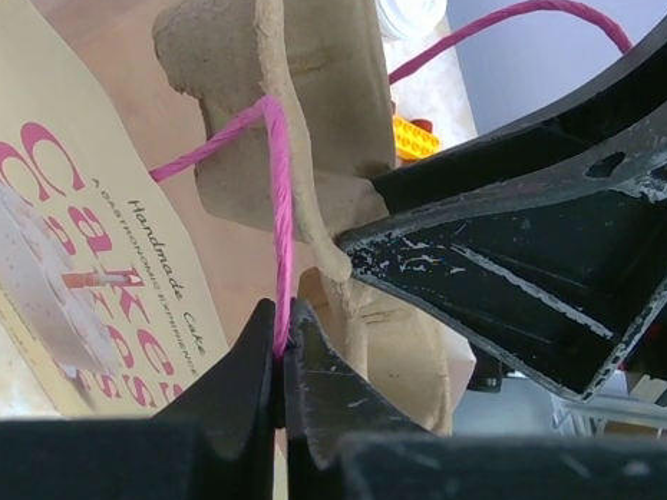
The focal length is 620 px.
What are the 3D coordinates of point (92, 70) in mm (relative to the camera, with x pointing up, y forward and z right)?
(53, 176, -71)

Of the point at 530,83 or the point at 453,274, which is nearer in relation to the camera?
the point at 453,274

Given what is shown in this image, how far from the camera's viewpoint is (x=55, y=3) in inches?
7.15

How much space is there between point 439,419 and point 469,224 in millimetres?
115

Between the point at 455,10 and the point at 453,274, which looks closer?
the point at 453,274

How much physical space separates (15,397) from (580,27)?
0.70 m

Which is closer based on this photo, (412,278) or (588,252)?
(588,252)

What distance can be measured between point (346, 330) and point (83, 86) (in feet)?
0.37

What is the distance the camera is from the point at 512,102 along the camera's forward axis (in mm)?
824

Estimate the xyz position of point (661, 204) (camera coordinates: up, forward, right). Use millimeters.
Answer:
(11, 147, 75)

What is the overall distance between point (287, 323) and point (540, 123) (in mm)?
108

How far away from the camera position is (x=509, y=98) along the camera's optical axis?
0.82m

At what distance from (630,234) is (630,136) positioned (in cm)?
2.4

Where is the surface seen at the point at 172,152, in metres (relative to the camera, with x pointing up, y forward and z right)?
(0.029, 0.177, -0.047)

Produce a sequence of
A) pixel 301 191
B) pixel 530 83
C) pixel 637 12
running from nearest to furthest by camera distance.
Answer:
1. pixel 301 191
2. pixel 637 12
3. pixel 530 83

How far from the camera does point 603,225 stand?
0.517 feet

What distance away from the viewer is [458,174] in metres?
0.20

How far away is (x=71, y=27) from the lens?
0.588 feet

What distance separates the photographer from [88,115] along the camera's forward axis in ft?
0.59

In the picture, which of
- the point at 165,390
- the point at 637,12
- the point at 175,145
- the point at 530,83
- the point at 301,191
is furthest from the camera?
the point at 530,83

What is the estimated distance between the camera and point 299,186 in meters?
0.15

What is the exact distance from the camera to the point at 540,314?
0.572ft

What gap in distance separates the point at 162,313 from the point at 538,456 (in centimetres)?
19.2
